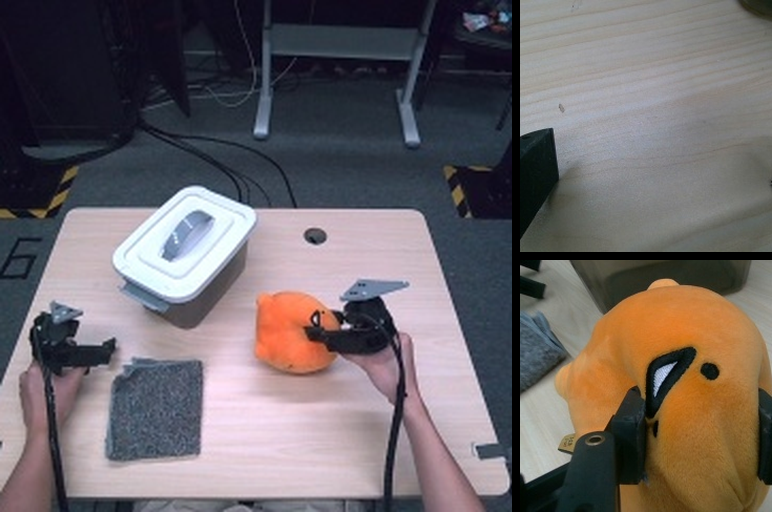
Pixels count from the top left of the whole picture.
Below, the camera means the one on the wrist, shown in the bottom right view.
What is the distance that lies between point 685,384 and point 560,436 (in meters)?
0.178

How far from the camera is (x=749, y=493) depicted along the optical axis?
0.072 metres

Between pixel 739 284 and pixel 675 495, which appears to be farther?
pixel 739 284

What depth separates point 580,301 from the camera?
34.8 cm

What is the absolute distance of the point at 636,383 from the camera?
0.089 meters

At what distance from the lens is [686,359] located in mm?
77

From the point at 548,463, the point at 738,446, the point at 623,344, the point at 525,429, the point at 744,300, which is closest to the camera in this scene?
the point at 738,446

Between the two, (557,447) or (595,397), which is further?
(557,447)

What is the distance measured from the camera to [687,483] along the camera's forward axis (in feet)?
0.231

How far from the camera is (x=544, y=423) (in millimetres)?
233

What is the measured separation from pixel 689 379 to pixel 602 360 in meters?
0.043

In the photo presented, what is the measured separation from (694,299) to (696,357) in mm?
28

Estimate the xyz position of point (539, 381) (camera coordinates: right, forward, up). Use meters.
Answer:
(-0.117, 0.269, 0.005)

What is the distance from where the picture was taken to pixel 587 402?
0.105m

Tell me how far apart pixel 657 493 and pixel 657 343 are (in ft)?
0.170

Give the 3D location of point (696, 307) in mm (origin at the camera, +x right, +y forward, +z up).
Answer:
(19, 86, 30)

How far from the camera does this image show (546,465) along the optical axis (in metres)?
0.206

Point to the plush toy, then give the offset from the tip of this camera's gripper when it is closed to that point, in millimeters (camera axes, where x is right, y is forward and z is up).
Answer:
(689, 355), offset (-8, -33, 17)
